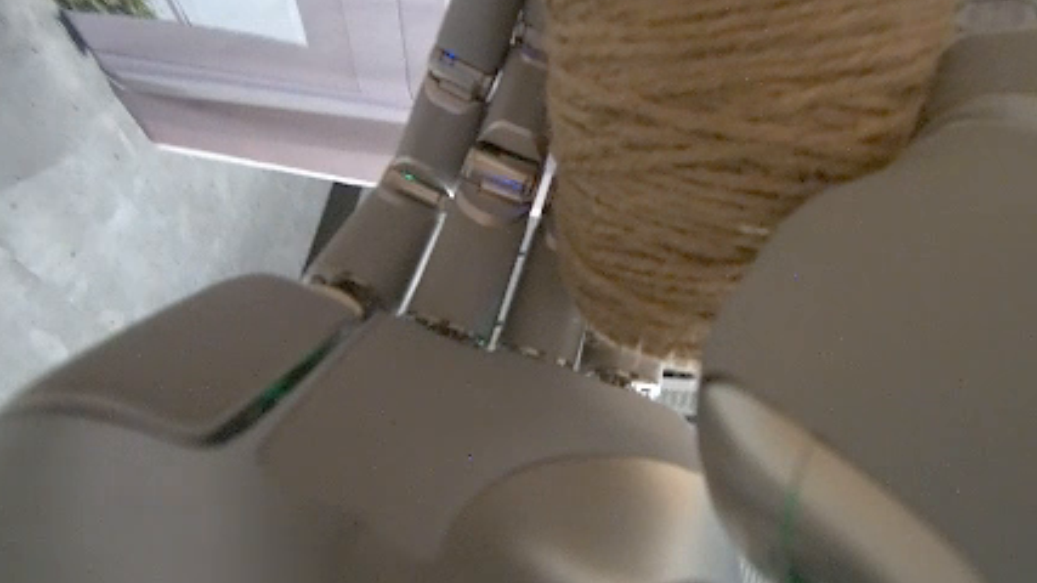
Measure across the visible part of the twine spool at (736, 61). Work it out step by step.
Real size ≈ 5.2 cm
Edge pixels: (552, 61), (936, 61)
Apparent size = 936 − 552 = 384 px
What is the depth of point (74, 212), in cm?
68.2
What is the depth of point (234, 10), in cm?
54.9
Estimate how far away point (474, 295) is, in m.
0.102
